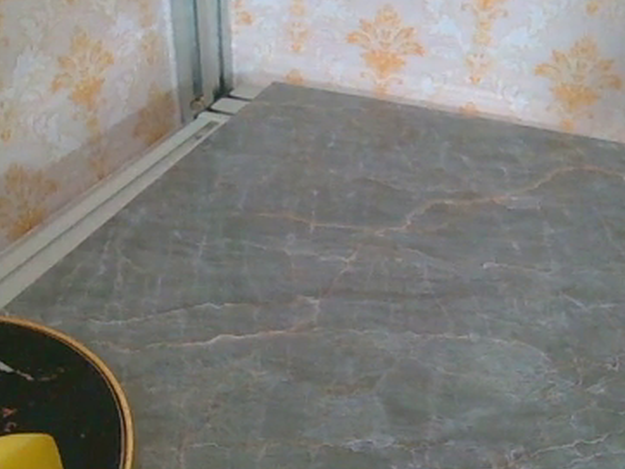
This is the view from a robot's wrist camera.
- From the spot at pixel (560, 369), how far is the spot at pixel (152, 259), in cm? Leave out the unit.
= 19.4
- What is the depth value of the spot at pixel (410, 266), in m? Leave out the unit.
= 0.331
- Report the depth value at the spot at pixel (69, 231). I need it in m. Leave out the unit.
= 0.356
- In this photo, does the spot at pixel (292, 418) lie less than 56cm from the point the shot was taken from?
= Yes
